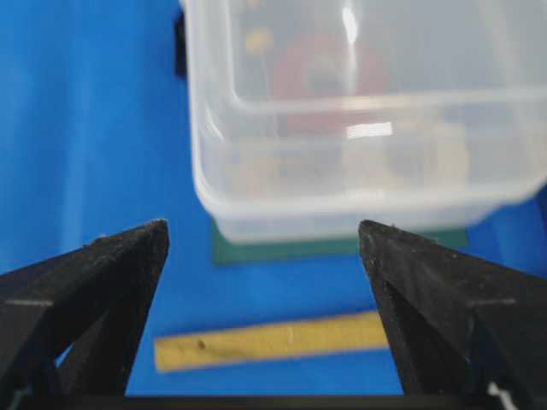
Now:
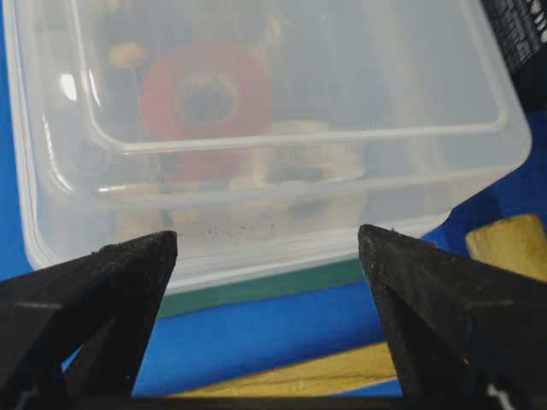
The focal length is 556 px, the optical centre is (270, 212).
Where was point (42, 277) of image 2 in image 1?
on the gripper
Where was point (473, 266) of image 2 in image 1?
on the gripper
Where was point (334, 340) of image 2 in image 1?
hidden
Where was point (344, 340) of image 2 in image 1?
hidden
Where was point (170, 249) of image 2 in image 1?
on the gripper
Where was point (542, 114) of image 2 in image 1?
out of view
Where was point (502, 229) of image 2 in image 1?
out of view
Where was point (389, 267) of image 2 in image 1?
on the gripper
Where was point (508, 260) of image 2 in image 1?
out of view
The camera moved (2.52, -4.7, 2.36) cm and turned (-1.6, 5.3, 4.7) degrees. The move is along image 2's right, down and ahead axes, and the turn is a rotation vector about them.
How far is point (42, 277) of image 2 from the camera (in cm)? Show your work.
In image 1: it moves with the camera, so can't triangulate
Depth ~ 10.2 cm
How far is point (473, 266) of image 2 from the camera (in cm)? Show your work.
In image 1: it moves with the camera, so can't triangulate
Depth ~ 10.8 cm
